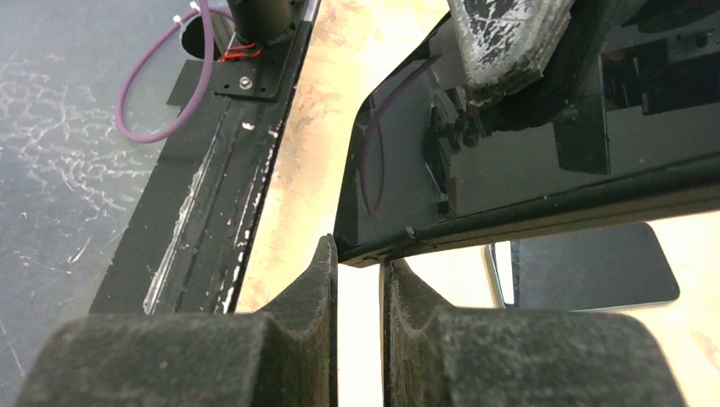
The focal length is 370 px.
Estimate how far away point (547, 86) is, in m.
0.07
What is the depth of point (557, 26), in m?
0.07
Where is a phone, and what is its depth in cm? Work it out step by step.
Location: (593, 269)
Endpoints: (494, 280), (665, 261)
Size in the image = √((665 - 494)² + (280 - 261)²) = 172 px
Actual size ≈ 14.5 cm
Depth = focal length × actual size / size in the image = 370 × 14.5 / 172 = 31.2 cm
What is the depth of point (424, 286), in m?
0.10
